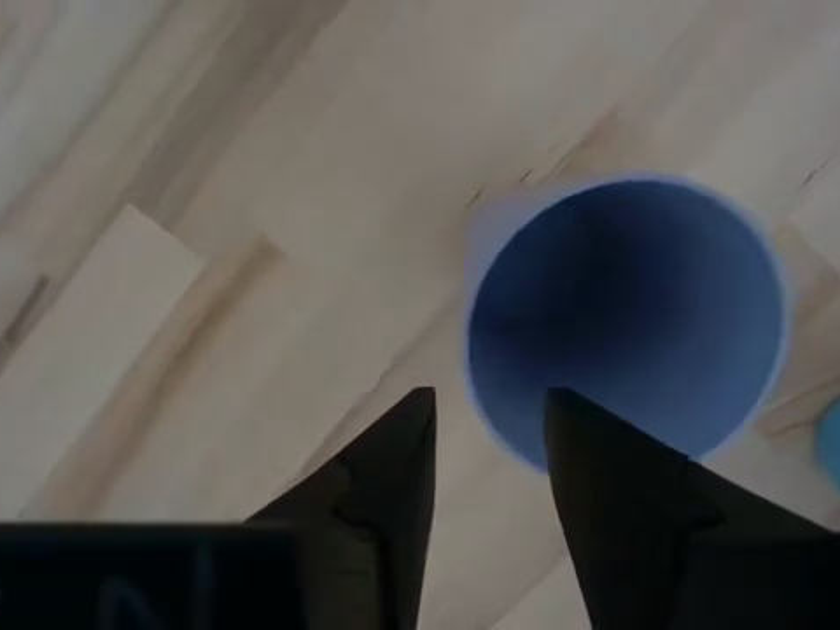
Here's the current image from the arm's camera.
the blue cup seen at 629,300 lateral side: right
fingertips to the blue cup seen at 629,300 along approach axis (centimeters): 11.0
